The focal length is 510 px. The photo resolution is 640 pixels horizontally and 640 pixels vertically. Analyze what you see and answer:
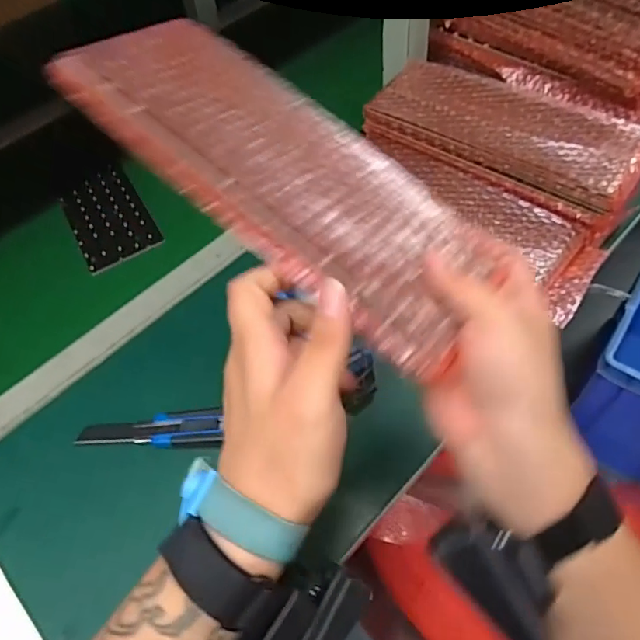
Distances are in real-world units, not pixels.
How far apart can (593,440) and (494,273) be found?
0.875 meters

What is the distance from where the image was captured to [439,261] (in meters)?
0.298

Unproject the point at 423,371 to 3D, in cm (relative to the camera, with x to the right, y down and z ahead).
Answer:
(5.4, 2.7, 26.5)

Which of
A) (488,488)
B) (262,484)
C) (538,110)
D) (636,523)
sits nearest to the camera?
(262,484)

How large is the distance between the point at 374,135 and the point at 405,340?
0.405m

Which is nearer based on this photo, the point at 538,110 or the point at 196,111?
the point at 196,111

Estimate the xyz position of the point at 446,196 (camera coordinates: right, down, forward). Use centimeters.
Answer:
(13.3, -13.0, 53.7)

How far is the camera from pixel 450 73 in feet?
1.921

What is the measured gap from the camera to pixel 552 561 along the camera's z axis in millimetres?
258

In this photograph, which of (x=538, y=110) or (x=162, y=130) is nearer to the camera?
(x=162, y=130)

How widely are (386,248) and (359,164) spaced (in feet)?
0.217

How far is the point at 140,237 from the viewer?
0.623 metres

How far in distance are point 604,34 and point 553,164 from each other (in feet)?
0.610

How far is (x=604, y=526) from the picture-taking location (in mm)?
263

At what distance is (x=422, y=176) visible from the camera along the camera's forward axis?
567 mm

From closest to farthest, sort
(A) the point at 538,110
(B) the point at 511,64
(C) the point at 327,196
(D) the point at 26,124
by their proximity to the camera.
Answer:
(C) the point at 327,196, (A) the point at 538,110, (B) the point at 511,64, (D) the point at 26,124

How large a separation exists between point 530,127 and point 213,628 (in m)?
0.521

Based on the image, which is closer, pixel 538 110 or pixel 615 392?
pixel 538 110

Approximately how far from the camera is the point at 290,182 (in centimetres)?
29.6

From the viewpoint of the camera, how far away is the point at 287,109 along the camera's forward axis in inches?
13.12

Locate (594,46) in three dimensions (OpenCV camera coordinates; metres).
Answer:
(0.300, -0.299, 0.557)

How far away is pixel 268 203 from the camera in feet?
0.930

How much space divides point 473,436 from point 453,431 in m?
0.012
